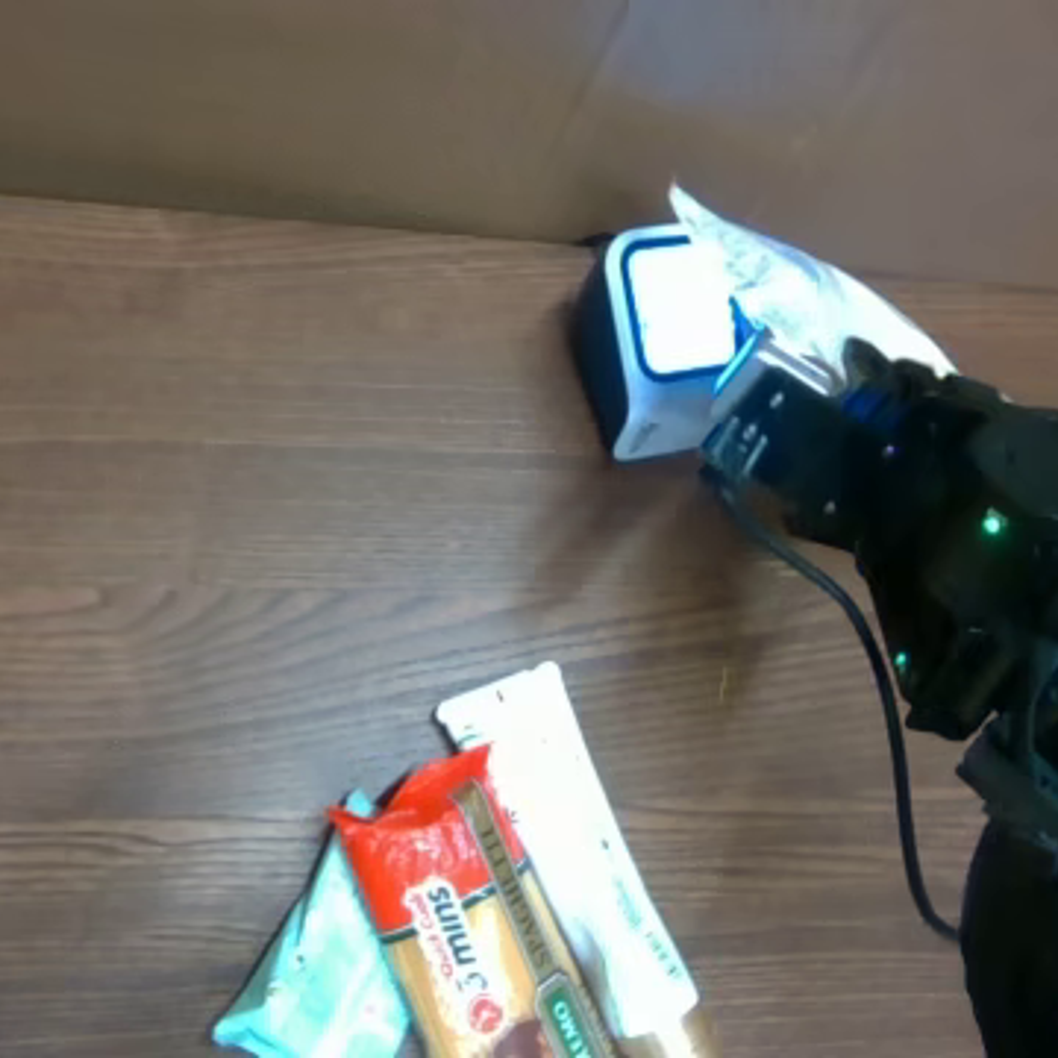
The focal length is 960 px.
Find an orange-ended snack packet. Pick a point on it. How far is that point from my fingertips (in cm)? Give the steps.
Where the fingertips would meet: pixel (437, 869), depth ≈ 9.5 cm
Orange-ended snack packet: pixel (477, 950), depth ≈ 45.1 cm
Ahead = object depth - fingertip depth = 45.1 - 9.5 = 35.6 cm
Right of the fingertips ≈ 1.5 cm
Down from the fingertips ≈ 16.5 cm
Total distance = sqrt(ahead^2 + right^2 + down^2) = sqrt(35.6^2 + 1.5^2 + 16.5^2) = 39.3 cm
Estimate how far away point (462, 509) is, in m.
0.584
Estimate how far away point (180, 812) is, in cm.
49.2
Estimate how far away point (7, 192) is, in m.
0.601
